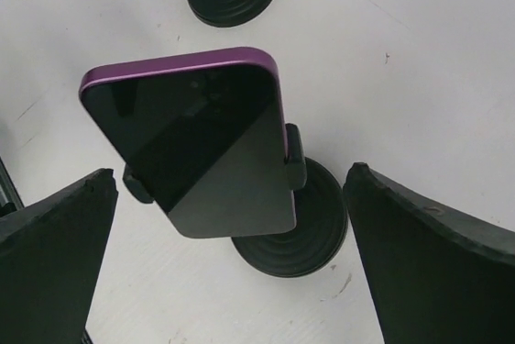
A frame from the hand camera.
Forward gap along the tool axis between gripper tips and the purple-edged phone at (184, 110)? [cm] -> Around 1.0cm
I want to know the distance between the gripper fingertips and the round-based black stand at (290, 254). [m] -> Around 0.223m
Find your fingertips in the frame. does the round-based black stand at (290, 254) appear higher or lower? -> Lower
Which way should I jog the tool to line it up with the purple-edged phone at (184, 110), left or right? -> Left
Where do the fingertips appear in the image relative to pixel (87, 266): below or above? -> Above
